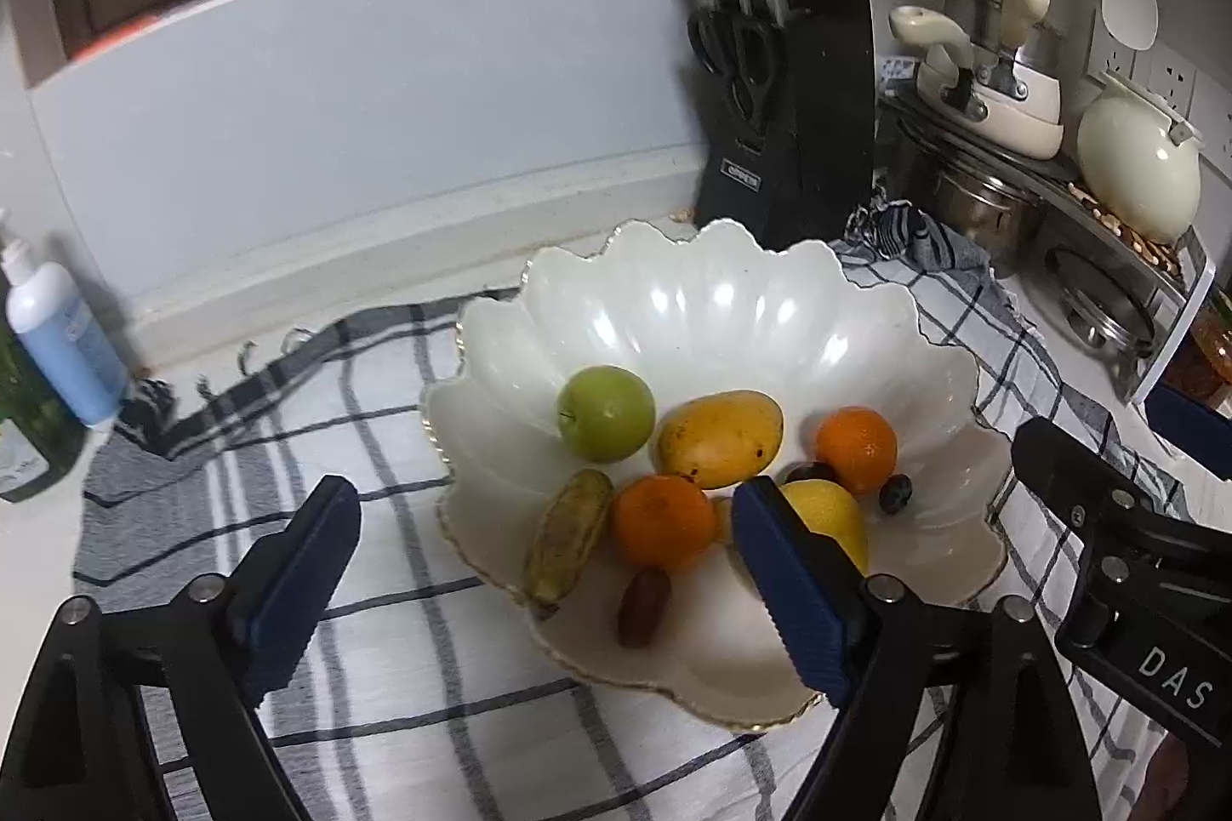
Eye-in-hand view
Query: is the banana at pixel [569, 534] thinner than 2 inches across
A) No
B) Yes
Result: B) Yes
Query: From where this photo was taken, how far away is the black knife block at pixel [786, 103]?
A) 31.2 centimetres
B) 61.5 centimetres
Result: A) 31.2 centimetres
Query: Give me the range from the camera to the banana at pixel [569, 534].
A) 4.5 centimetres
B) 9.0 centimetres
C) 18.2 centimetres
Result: C) 18.2 centimetres
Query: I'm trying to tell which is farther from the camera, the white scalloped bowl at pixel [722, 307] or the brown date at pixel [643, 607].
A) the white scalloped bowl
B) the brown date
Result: A) the white scalloped bowl
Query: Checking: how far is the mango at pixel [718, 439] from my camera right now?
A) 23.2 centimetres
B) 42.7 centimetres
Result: A) 23.2 centimetres
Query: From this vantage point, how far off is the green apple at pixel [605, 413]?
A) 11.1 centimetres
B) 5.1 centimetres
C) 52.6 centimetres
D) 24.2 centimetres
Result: D) 24.2 centimetres
